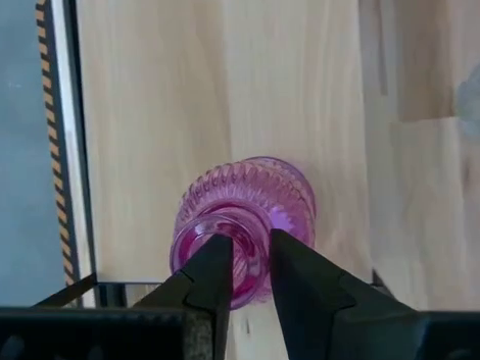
Relative to where the gripper currently aims, the ribbed pink vase lies 1 millimetre left and 10 millimetres up.
